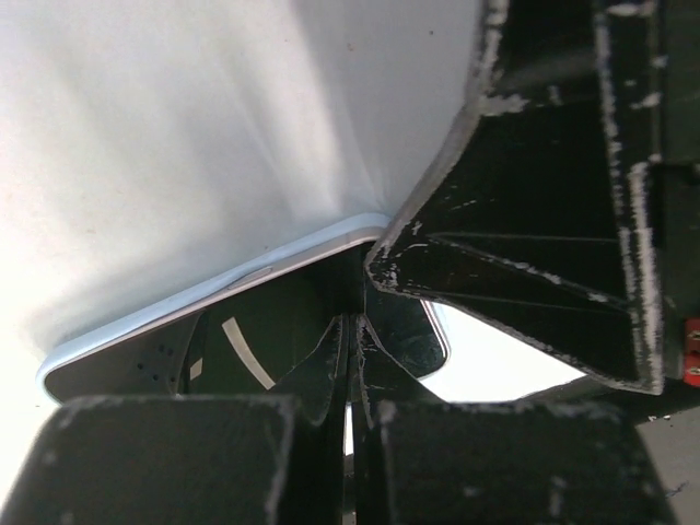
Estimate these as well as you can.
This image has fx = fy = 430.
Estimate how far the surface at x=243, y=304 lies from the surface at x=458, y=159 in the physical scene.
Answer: 9.1 centimeters.
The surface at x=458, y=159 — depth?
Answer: 7.5 centimeters.
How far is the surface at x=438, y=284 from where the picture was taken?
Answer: 10.9 centimeters.
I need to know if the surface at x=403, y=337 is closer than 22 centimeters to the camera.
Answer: Yes.
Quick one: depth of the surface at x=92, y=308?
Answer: 15.5 centimeters.
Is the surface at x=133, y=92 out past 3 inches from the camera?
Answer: Yes.
